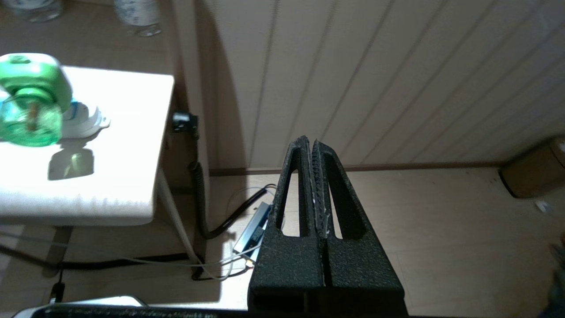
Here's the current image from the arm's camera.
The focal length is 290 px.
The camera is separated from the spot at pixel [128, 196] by 31.1 cm.
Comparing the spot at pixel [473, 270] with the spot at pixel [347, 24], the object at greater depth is the spot at pixel [473, 270].
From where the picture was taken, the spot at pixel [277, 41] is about 54.1 cm away.
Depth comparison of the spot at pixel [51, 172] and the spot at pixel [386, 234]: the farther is the spot at pixel [386, 234].
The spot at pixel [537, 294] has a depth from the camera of 118.2 cm.
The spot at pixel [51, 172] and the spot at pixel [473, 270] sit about 143.4 cm from each other.
